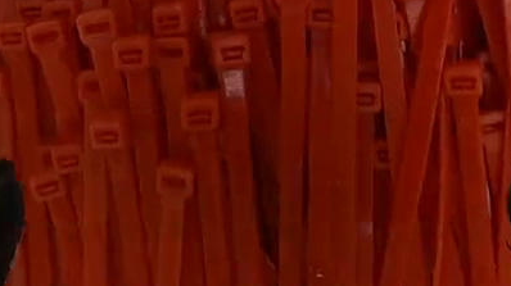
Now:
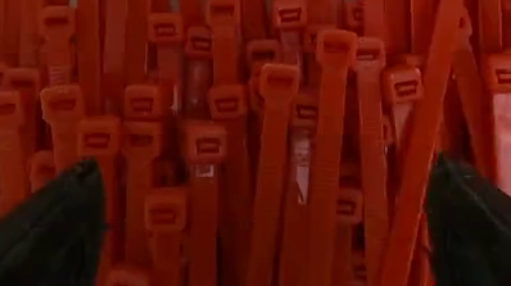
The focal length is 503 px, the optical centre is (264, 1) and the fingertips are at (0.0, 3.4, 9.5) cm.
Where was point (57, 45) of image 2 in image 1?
out of view
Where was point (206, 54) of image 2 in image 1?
out of view
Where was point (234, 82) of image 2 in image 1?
out of view
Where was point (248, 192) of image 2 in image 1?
[274, 92]
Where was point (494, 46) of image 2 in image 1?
out of view
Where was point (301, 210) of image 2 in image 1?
[324, 104]
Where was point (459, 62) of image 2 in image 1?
out of view
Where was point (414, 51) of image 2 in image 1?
out of view
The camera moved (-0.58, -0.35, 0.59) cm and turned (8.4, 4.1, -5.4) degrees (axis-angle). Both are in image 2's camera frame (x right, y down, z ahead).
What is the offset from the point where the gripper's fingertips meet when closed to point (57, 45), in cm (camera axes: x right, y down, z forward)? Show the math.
Match in image 1: out of view, so can't triangulate
Depth ≈ 13.1 cm
Right of the camera = (x - centre x) * depth / focal length = (57 - 264) * 13.1 / 503 = -5.4 cm
Down from the camera = (y - centre y) * depth / focal length = (45 - 1) * 13.1 / 503 = 1.1 cm
From the fingertips = (right, down, depth) - fingertips = (-5.4, 1.1, 13.1) - (0.0, 3.4, 9.5) = (-5.4, -2.3, 3.6) cm
Between the fingers? no
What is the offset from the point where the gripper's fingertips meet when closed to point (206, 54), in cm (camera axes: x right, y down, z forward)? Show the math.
Match in image 1: out of view, so can't triangulate
Depth ≈ 13.1 cm
Right of the camera = (x - centre x) * depth / focal length = (206 - 264) * 13.1 / 503 = -1.5 cm
Down from the camera = (y - centre y) * depth / focal length = (54 - 1) * 13.1 / 503 = 1.4 cm
From the fingertips = (right, down, depth) - fingertips = (-1.5, 1.4, 13.1) - (0.0, 3.4, 9.5) = (-1.5, -2.0, 3.6) cm
Between the fingers? no
